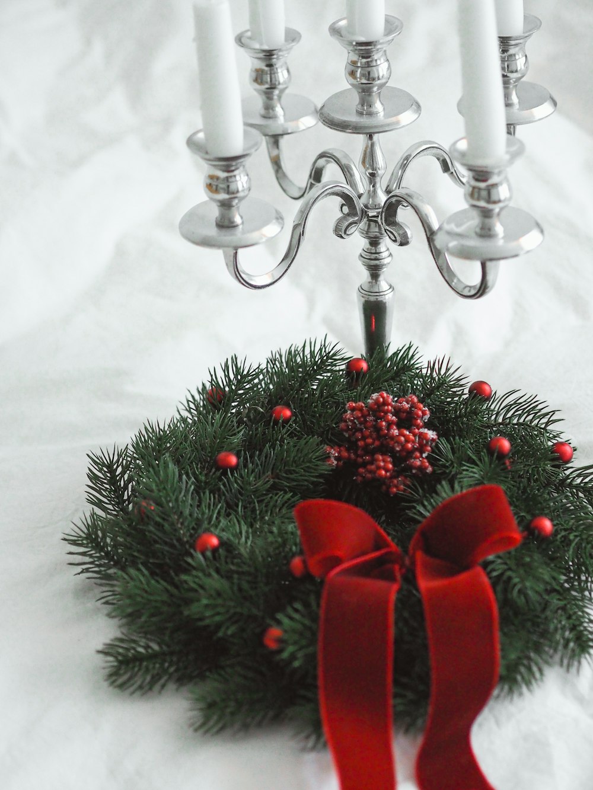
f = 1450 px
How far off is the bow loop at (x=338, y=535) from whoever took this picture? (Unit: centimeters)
91.9cm.
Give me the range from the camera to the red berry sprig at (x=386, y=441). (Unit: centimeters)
102.1cm.
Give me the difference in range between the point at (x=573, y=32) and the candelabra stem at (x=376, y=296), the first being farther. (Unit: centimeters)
34.2cm.
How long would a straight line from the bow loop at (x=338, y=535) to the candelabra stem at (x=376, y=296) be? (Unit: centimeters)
27.3cm.
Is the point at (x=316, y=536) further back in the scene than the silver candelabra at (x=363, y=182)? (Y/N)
N.
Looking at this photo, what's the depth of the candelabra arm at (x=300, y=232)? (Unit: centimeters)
102.6cm.
